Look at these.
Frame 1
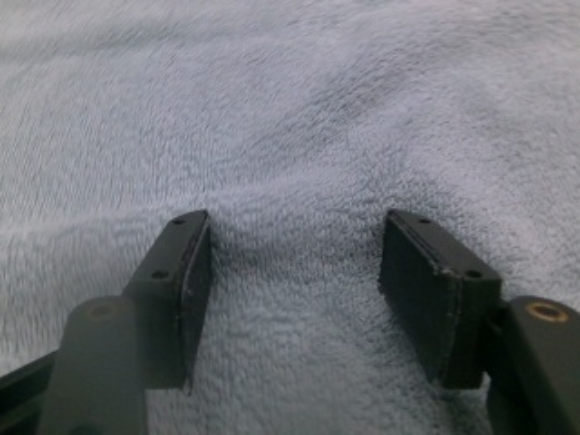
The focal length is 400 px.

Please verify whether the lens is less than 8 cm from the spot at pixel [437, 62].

no

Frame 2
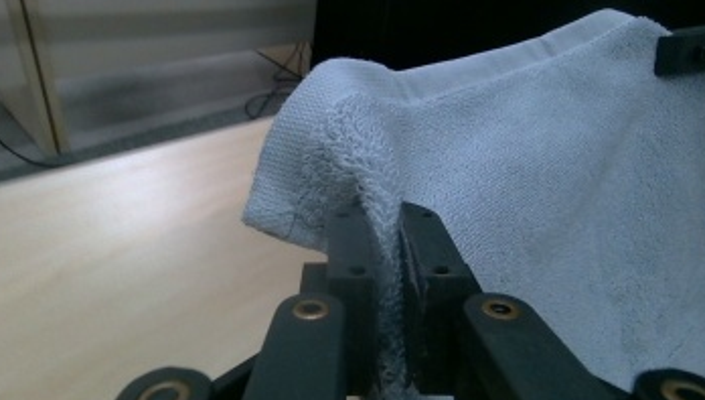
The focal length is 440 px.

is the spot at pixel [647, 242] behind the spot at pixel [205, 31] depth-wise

no

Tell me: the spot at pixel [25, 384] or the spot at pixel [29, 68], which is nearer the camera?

the spot at pixel [25, 384]

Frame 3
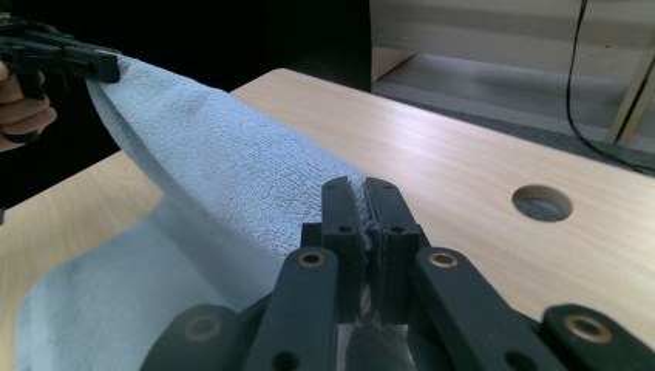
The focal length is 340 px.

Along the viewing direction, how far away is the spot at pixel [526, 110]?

146.1 cm

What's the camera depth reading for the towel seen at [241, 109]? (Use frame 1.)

15.4 cm

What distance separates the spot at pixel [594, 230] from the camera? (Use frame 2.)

21.9 cm

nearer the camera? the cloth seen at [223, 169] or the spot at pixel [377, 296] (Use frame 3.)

the spot at pixel [377, 296]

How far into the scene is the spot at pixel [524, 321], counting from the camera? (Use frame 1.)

6.7 cm

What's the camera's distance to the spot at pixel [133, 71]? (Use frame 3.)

28.3 cm

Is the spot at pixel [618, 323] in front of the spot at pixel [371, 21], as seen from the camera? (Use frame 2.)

yes

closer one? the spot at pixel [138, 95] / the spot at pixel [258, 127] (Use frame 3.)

the spot at pixel [258, 127]

